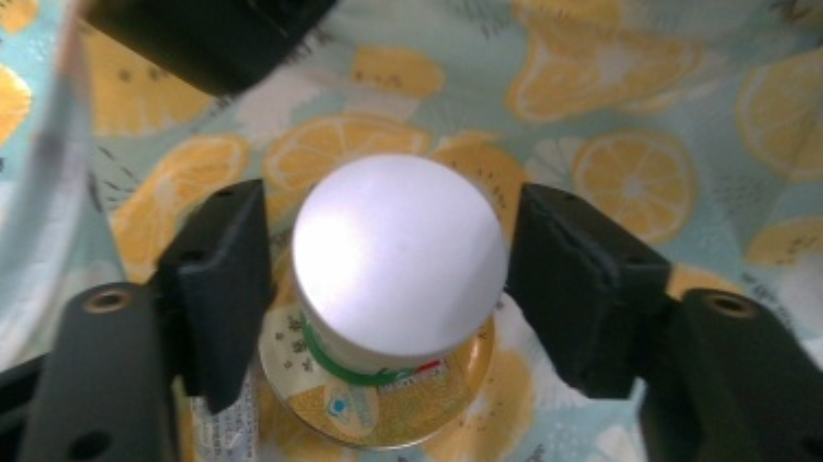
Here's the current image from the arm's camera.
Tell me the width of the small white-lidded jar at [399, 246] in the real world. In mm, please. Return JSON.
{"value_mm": 40}
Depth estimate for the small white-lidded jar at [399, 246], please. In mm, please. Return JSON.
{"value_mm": 89}
